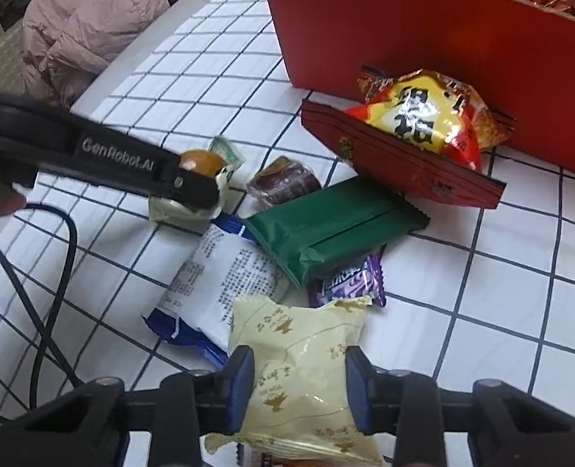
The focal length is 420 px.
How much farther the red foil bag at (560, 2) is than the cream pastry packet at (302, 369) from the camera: 121 mm.
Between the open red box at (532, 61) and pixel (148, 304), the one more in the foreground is the open red box at (532, 61).
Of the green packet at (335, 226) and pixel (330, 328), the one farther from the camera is the green packet at (335, 226).
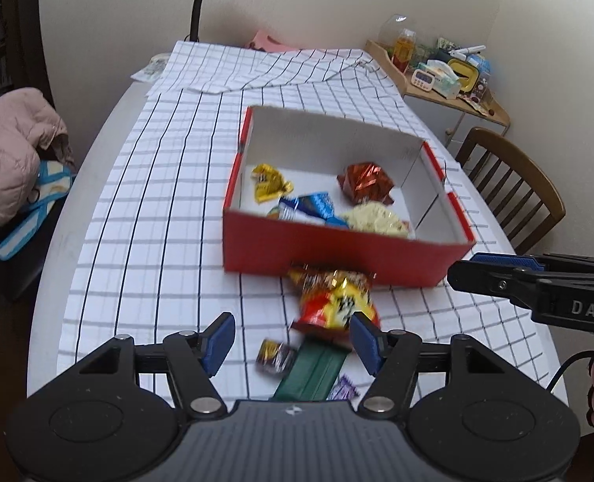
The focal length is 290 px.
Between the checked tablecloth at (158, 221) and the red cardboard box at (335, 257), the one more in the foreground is the red cardboard box.
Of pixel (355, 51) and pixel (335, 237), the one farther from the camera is pixel (355, 51).
